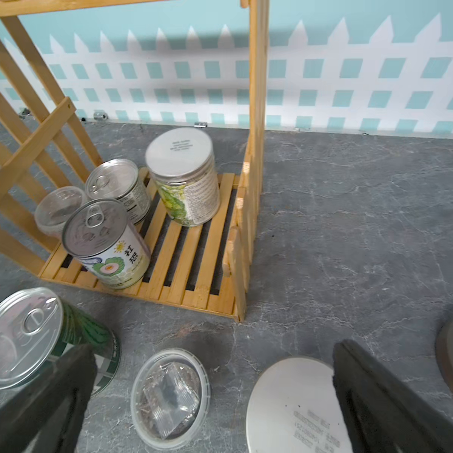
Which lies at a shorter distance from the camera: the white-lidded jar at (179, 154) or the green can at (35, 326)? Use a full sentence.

Looking at the white-lidded jar at (179, 154) and the green can at (35, 326), what sits nearer the lens is the green can.

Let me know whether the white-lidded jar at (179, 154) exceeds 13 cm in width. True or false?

false

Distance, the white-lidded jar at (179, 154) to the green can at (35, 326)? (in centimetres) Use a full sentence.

The direct distance between the white-lidded jar at (179, 154) and the green can at (35, 326) works out to 22 cm.

